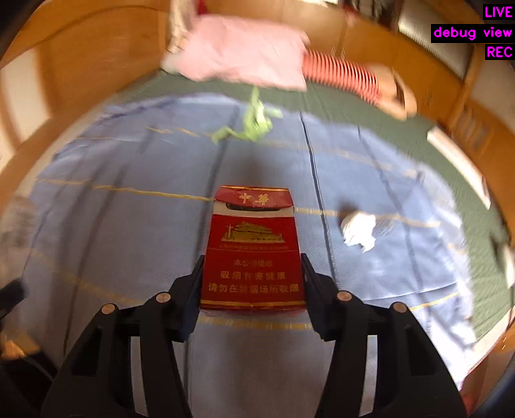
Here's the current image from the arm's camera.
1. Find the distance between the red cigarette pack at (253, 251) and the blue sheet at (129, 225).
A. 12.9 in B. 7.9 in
B
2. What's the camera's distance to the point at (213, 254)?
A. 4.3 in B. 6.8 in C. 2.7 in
A
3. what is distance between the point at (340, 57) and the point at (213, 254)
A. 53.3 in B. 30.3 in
A
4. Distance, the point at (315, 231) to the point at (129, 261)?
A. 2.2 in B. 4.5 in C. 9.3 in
C
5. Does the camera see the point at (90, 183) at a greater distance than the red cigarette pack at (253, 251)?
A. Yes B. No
A
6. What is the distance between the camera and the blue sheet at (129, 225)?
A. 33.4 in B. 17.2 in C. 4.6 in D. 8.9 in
D
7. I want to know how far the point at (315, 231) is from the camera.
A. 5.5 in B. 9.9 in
B
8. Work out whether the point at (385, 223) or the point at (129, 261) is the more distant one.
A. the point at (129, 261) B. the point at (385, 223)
B
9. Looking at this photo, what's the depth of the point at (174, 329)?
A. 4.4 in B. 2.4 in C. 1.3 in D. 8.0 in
B
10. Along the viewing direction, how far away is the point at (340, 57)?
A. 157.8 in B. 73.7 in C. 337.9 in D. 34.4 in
D
